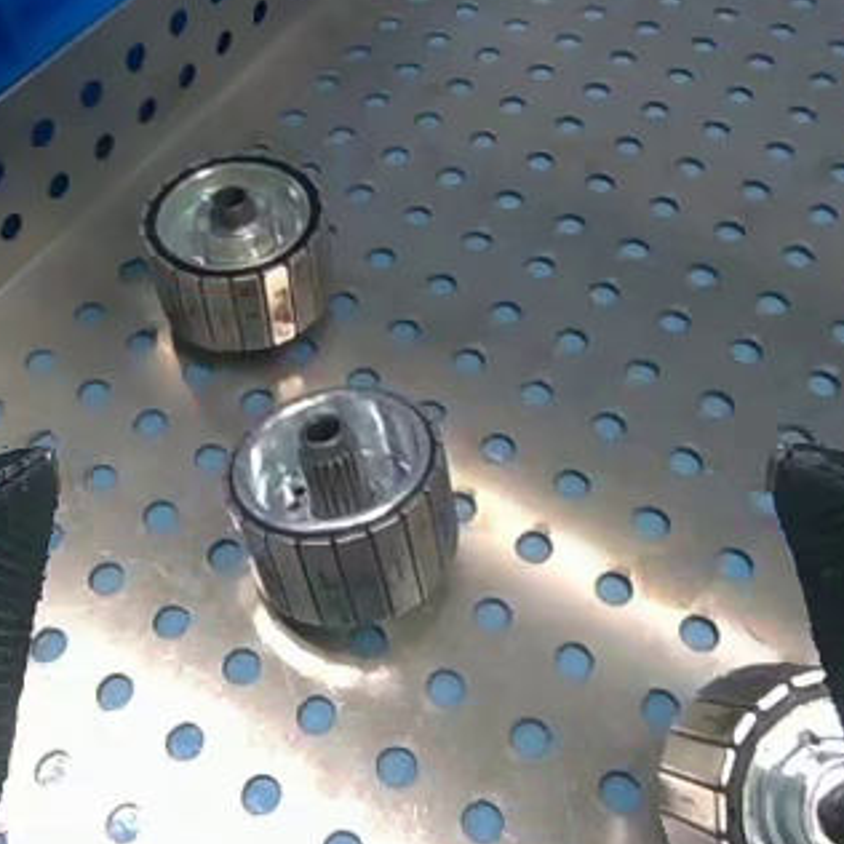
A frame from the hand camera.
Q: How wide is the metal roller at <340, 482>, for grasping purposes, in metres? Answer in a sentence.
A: A gripper closing on the metal roller at <340, 482> needs an opening of about 0.039 m.
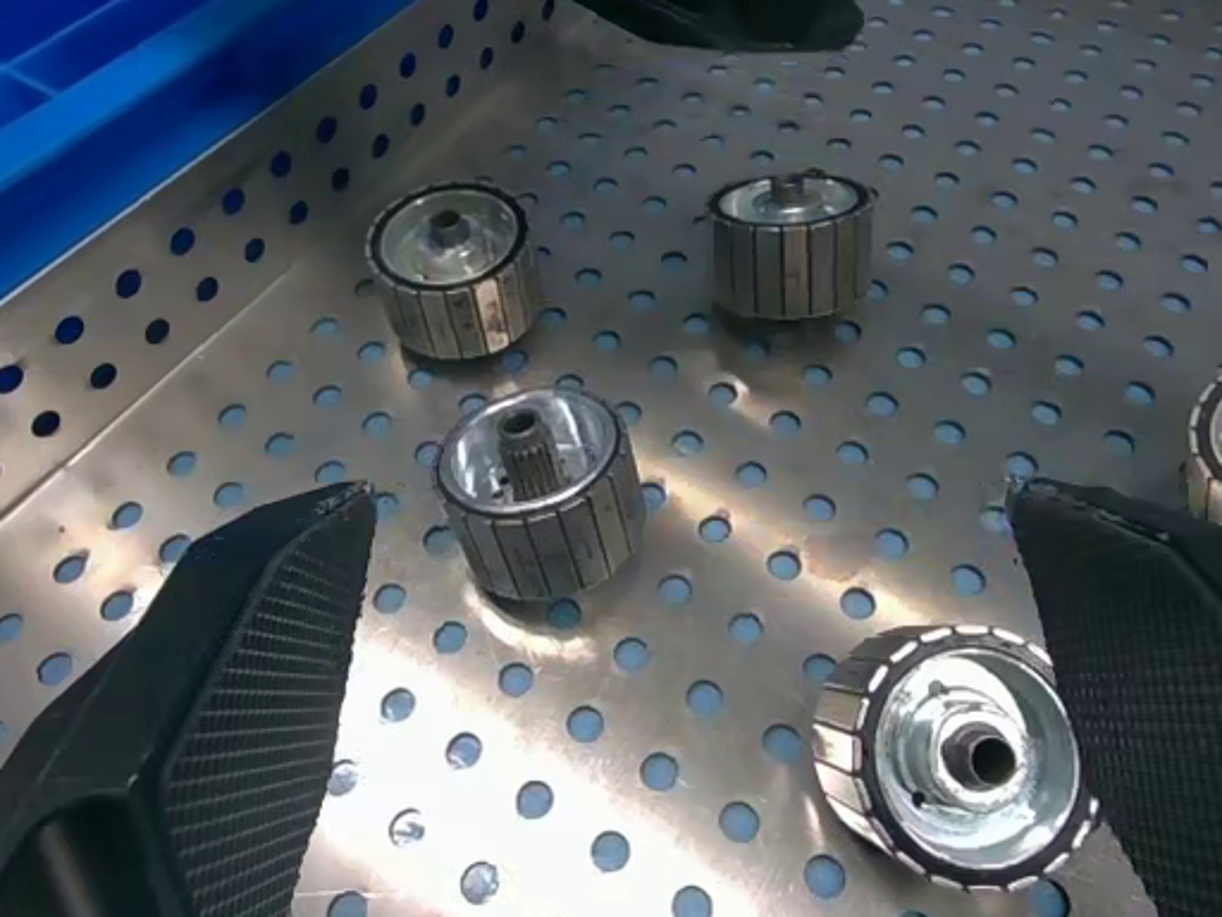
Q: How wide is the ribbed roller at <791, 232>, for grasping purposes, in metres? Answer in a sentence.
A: A gripper closing on the ribbed roller at <791, 232> needs an opening of about 0.038 m.
